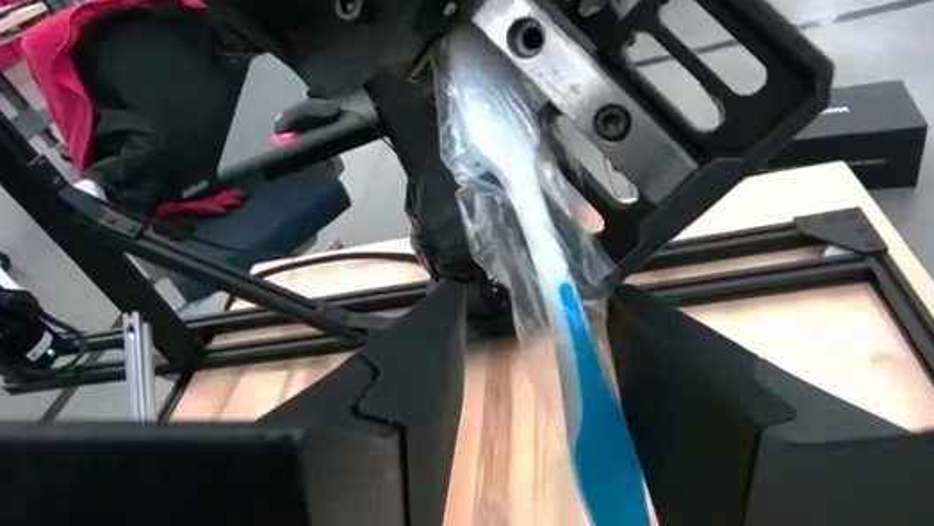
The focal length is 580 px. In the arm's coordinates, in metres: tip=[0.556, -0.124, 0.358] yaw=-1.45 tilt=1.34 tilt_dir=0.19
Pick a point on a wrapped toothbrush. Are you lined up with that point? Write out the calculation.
Wrapped toothbrush: at (528, 266)
Where the gripper would land if lowered vertically: (539, 304)
Error right in the picture ≈ 0.000 m
Error up in the picture ≈ 0.001 m
Picture right, in the arm's axes = (cos(yaw), sin(yaw)) = (cos(-1.45), sin(-1.45)) = (0.121, -0.993)
Picture up, in the arm's axes = (-sin(yaw), cos(yaw)) = (0.993, 0.121)
Move = error right * picture right + error up * picture up = 0.000 * (0.121, -0.993) + 0.001 * (0.993, 0.121) = (0.001, 0.000) m
Goal = tip + move = (0.556, -0.124) + (0.001, 0.000) = (0.557, -0.124) m
Distance to move = sqrt(0.001^2 + 0.000^2) = 0.001 m
Lined up (within 0.02 m)? 0.001 < 0.02, so yes
